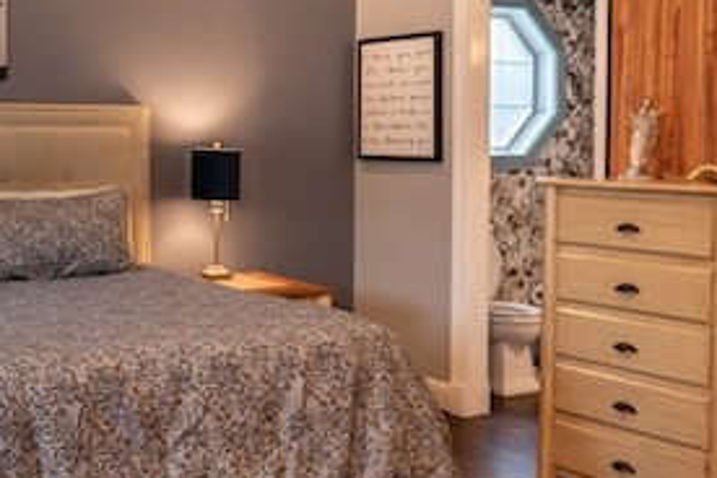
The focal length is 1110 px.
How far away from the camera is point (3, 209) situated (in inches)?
162

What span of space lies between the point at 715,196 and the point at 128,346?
72.3 inches

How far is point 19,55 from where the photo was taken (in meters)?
4.57

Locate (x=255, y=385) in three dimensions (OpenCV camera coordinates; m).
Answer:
(-0.28, 0.39, 3.00)

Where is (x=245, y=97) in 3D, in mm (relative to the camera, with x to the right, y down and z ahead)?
(-536, -673, 5259)

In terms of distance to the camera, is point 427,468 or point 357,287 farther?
point 357,287

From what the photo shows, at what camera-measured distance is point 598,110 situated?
176 inches

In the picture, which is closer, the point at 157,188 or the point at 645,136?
the point at 645,136

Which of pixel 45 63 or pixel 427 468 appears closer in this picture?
pixel 427 468

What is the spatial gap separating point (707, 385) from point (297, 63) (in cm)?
257

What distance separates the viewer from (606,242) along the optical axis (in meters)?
3.93

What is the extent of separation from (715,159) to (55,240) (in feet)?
7.79

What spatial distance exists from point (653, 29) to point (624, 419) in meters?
1.42

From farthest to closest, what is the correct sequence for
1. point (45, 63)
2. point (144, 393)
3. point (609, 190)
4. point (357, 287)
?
point (357, 287) → point (45, 63) → point (609, 190) → point (144, 393)

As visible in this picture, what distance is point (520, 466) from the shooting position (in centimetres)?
448

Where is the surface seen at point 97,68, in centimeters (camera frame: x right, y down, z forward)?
(-115, -75, 481)

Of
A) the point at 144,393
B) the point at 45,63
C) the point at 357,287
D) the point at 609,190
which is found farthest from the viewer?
the point at 357,287

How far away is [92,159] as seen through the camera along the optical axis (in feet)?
15.5

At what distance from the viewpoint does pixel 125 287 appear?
3926 mm

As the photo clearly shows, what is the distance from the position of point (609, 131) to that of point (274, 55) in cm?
170

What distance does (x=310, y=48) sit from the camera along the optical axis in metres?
5.45

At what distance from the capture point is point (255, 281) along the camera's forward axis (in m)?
4.87

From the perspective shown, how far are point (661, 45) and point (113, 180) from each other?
2275mm
